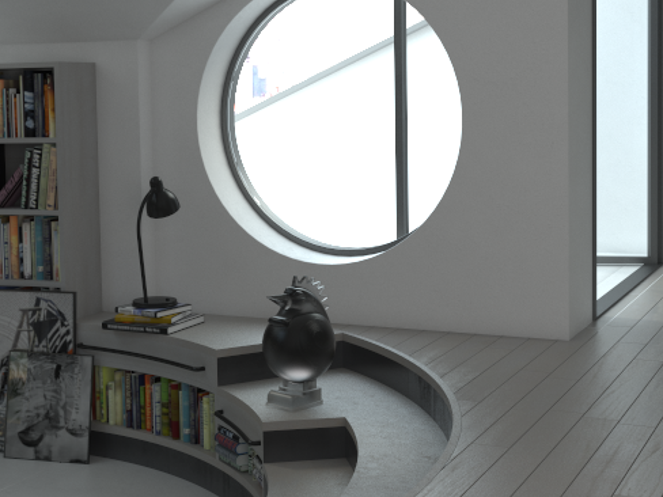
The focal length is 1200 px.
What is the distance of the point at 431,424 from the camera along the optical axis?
4.94 metres

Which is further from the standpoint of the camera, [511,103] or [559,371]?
[511,103]

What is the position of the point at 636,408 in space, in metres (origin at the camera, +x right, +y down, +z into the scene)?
(1.11, 0.58, 4.50)

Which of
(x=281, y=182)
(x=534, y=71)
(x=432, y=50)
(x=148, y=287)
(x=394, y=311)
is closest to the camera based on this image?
(x=534, y=71)

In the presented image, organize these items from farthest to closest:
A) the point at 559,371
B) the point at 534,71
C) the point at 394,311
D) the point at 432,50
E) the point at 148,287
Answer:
1. the point at 432,50
2. the point at 148,287
3. the point at 394,311
4. the point at 534,71
5. the point at 559,371

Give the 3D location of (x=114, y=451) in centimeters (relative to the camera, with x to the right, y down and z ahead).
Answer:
(-112, 104, 623)

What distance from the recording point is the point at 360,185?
26.4 metres

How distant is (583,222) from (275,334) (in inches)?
68.3

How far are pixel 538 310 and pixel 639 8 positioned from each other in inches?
988

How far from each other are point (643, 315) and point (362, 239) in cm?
2017

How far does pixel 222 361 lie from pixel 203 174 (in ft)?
4.02

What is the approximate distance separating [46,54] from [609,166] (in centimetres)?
2452

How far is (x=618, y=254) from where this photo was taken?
2954cm

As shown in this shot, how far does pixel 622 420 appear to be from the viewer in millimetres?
4337

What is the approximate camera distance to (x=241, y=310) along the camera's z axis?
252 inches

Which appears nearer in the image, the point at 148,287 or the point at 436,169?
the point at 148,287

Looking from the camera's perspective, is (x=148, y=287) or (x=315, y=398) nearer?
(x=315, y=398)

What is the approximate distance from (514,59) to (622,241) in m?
24.8

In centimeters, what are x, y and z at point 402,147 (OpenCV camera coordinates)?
(140, -200, 2370)

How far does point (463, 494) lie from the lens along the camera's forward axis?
3555 mm

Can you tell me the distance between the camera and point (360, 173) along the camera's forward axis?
26409mm

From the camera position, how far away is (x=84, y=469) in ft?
20.0

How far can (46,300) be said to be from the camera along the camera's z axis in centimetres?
626
